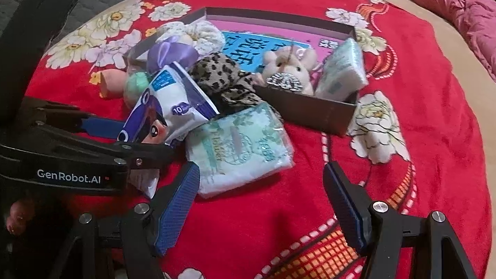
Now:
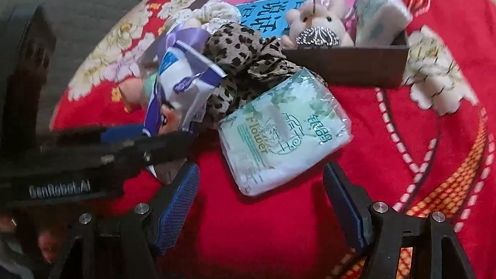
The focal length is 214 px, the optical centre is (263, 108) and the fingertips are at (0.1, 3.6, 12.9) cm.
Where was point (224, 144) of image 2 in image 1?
[188, 149]
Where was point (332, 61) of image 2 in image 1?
[292, 103]
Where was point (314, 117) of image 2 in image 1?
[264, 140]
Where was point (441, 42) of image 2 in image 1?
[390, 106]
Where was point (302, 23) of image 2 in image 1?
[276, 67]
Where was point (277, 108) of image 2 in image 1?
[237, 129]
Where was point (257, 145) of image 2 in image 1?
[214, 154]
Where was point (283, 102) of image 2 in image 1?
[243, 125]
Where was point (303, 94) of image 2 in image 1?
[259, 122]
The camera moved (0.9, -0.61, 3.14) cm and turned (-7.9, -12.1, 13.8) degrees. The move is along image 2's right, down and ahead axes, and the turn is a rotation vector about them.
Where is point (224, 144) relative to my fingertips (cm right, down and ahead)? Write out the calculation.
In image 1: (188, 149)
Lens distortion: too large to triangulate
Depth by eye ≈ 14.0 cm
Right of the camera = (x - centre x) * depth / focal length = (224 - 263) * 14.0 / 214 = -2.6 cm
Down from the camera = (y - centre y) * depth / focal length = (144 - 108) * 14.0 / 214 = 2.4 cm
Offset = (right, down, depth) - fingertips = (-2.6, 2.4, 14.0) - (0.1, 3.6, 12.9) = (-2.7, -1.2, 1.1) cm
Between the fingers? maybe
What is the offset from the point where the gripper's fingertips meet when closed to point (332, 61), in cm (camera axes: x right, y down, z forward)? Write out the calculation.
In image 1: (292, 103)
Lens distortion: small
Without the rotation = (292, 103) rotated by (7.9, 12.1, -13.8) degrees = (335, 59)
Shift in x = 335 - 332 = 3 px, too small to triangulate
Depth by eye ≈ 15.0 cm
Right of the camera ≈ 5.1 cm
Down from the camera ≈ -3.5 cm
Offset = (right, down, depth) - fingertips = (5.1, -3.5, 15.0) - (0.1, 3.6, 12.9) = (5.0, -7.1, 2.1) cm
Between the fingers? no
